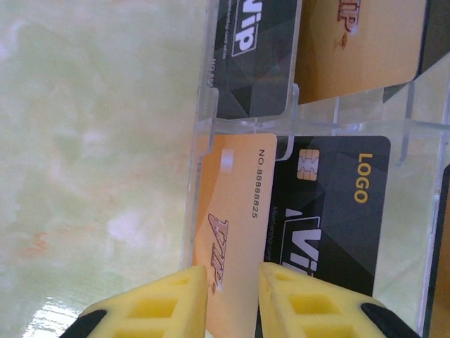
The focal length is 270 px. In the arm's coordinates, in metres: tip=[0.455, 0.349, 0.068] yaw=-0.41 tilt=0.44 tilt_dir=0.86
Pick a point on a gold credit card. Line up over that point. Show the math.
Gold credit card: at (235, 211)
Going straight down, the gripper lands at: (225, 259)
Error right in the image ≈ 0.005 m
Error up in the image ≈ 0.019 m
Image right, in the arm's axes = (cos(yaw), sin(yaw)) = (cos(-0.41), sin(-0.41)) = (0.917, -0.399)
Image up, in the arm's axes = (-sin(yaw), cos(yaw)) = (0.399, 0.917)
Move = error right · image right + error up · image up = 0.005 · (0.917, -0.399) + 0.019 · (0.399, 0.917) = (0.012, 0.015) m
Goal = tip + move = (0.455, 0.349) + (0.012, 0.015) = (0.467, 0.364) m
Distance to move = √(0.012² + 0.015²) = 0.019 m
Lined up to begin with (within 0.02 m)? 0.019 < 0.02, so yes
